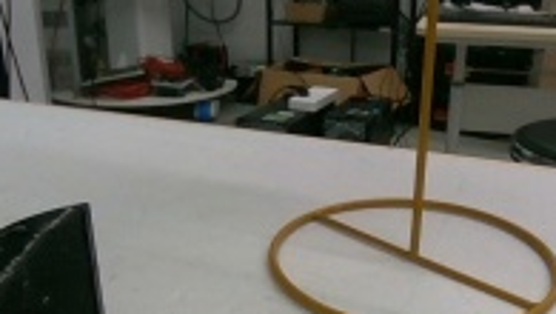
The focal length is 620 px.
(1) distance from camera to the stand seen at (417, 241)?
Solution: 33 cm
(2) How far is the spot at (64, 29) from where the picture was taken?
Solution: 307 cm
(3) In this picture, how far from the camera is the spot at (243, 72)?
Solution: 348 cm
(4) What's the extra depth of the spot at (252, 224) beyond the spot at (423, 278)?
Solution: 7 cm
